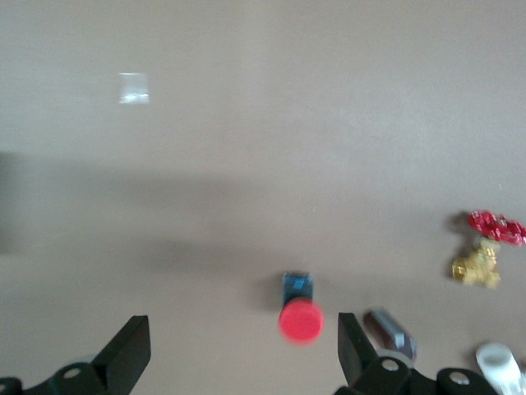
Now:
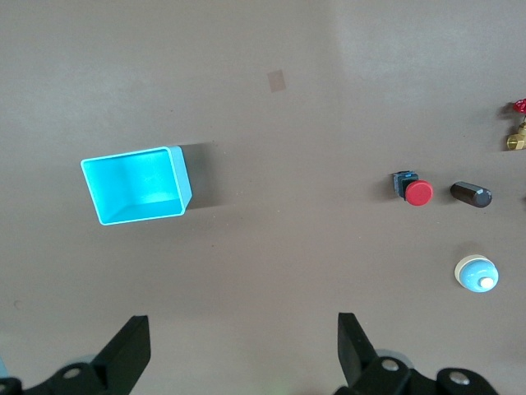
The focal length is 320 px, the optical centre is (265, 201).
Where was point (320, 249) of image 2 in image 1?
[151, 361]
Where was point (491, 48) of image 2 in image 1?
[449, 127]
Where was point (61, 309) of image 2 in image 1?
out of view
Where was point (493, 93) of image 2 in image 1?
[444, 191]
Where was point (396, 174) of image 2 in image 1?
[285, 276]
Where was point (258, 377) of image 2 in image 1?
out of view
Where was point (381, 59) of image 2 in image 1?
[295, 98]
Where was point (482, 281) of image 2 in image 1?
out of view
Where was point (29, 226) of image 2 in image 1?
out of view
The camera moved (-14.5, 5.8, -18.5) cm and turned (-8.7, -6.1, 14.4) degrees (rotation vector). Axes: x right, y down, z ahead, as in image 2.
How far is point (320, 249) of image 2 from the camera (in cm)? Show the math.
Match in image 1: (151, 361)
Lens distortion: small
Corrected for the turn = (151, 361) rotated by (8.7, 6.1, -14.4) degrees = (227, 318)
Parallax in x = 227 - 320 = -93 px
Pixels from centre = 227 - 265 = -38 px
Depth = (focal length · move right - pixels from centre · move ahead) / parallax = (320 · (-14.5) - (-38) · (-18.5)) / (-93) = (-4640 - 703) / (-93) = -5343 / (-93) = 57.5 cm
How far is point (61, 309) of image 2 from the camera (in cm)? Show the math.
Match in image 1: out of view, so can't triangulate
Depth ≈ 64.9 cm
